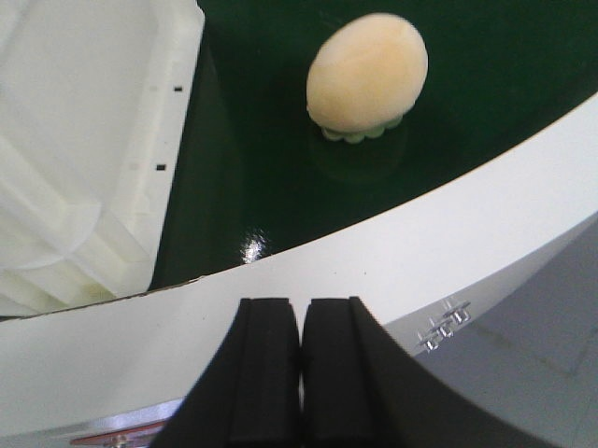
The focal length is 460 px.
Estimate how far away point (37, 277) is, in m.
0.240
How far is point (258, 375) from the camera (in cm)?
8.4
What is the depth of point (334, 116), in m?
0.343
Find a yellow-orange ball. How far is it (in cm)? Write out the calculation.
Pixel: (366, 70)
Opposite edges: (311, 120), (421, 36)
Size in the image = √((421 - 311)² + (120 - 36)²) = 138 px
Physical size ≈ 9.8 cm
Depth = focal length × physical size / size in the image = 460 × 9.8 / 138 = 32.7 cm
